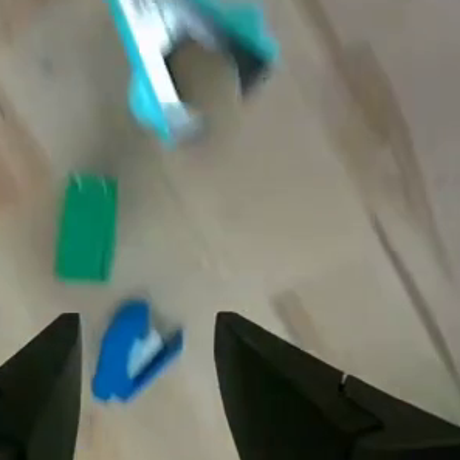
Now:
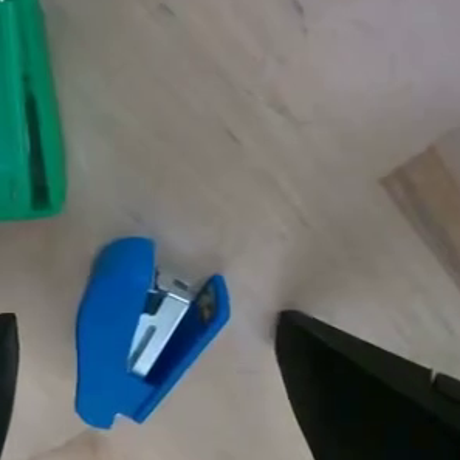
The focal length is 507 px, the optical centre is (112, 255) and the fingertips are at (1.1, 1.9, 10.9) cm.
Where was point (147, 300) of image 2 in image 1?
[140, 333]
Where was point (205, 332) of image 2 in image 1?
[168, 359]
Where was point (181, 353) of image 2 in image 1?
[154, 370]
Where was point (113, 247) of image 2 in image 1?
[128, 307]
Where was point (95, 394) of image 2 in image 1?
[105, 381]
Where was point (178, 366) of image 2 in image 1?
[151, 377]
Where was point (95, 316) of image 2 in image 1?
[112, 340]
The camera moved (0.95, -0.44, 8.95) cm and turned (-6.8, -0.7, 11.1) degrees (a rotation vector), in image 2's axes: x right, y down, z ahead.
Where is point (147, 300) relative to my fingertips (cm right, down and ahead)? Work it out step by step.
Same point in image 1: (140, 333)
Lens distortion: small
With the camera's turn undone = (140, 333) rotated by (6.8, 0.7, -11.1) degrees = (154, 265)
Disparity in y = 265 − 300 = -35 px
Pixels from centre = 265 − 255 = 10 px
Depth = (focal length × move down − pixels from centre × move ahead) ÷ disparity = (507 × (-0.44) − 10 × 8.95) ÷ (-35) = (-223.08 − 89.5) ÷ (-35) = -312.58 ÷ (-35) = 8.9 cm
Right of the camera = (x − centre x) × depth ÷ focal length = (147 − 112) × 8.9 ÷ 507 = 0.6 cm
Down from the camera = (y − centre y) × depth ÷ focal length = (300 − 255) × 8.9 ÷ 507 = 0.8 cm
From the fingertips = (right, down, depth) − fingertips = (0.6, 0.8, 8.9) − (1.1, 1.9, 10.9) = (-0.5, -1.1, -2.0) cm
Would the fingertips close on that exact spot? maybe
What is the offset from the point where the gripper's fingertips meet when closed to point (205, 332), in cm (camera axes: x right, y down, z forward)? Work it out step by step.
Same point in image 1: (168, 359)
Lens distortion: small
With the camera's turn undone = (168, 359) rotated by (6.8, 0.7, -11.1) degrees = (186, 285)
Disparity in y = 285 − 332 = -47 px
Pixels from centre = 285 − 255 = 30 px
Depth = (focal length × move down − pixels from centre × move ahead) ÷ disparity = (507 × (-0.44) − 30 × 8.95) ÷ (-47) = (-223.08 − 268.5) ÷ (-47) = -491.58 ÷ (-47) = 10.5 cm
Right of the camera = (x − centre x) × depth ÷ focal length = (205 − 112) × 10.5 ÷ 507 = 1.9 cm
Down from the camera = (y − centre y) × depth ÷ focal length = (332 − 255) × 10.5 ÷ 507 = 1.6 cm
From the fingertips = (right, down, depth) − fingertips = (1.9, 1.6, 10.5) − (1.1, 1.9, 10.9) = (0.8, -0.3, -0.4) cm
Would the fingertips close on that exact spot? yes
